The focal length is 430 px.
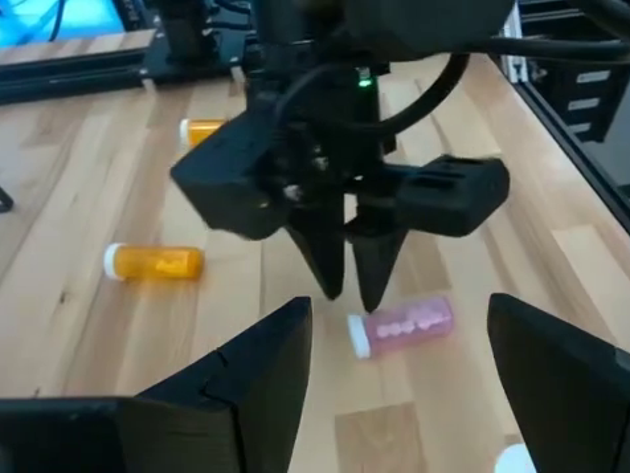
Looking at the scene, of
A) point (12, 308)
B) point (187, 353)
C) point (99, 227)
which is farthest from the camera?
point (99, 227)

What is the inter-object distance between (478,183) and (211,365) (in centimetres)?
13.9

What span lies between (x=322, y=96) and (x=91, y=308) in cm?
23.6

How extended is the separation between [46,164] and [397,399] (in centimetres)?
42.0

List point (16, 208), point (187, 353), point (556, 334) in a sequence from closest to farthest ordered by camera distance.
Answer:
point (556, 334)
point (187, 353)
point (16, 208)

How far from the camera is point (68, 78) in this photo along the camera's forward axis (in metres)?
0.56

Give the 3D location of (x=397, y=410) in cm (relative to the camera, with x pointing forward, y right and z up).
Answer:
(23.8, 4.7, -9.8)

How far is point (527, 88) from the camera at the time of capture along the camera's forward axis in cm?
45.0

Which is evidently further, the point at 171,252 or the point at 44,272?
the point at 44,272

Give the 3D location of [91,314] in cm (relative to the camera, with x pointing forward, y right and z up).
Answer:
(31.9, -15.6, -5.5)

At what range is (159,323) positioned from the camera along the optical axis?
0.30m

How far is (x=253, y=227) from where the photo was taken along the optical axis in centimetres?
18.3

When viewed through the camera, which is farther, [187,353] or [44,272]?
[44,272]

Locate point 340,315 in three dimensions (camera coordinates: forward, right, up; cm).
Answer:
(28.7, 1.8, -5.3)

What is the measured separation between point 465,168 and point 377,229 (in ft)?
0.17

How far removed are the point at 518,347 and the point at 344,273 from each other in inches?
8.01

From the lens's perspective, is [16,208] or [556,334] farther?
[16,208]

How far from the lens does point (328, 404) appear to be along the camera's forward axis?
9.71 inches

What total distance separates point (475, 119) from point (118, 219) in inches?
13.76

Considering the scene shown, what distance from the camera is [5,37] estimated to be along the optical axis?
292.3 cm

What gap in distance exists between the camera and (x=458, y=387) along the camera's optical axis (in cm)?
24.1

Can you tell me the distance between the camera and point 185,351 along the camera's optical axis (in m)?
0.29

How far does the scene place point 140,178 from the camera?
0.42 meters
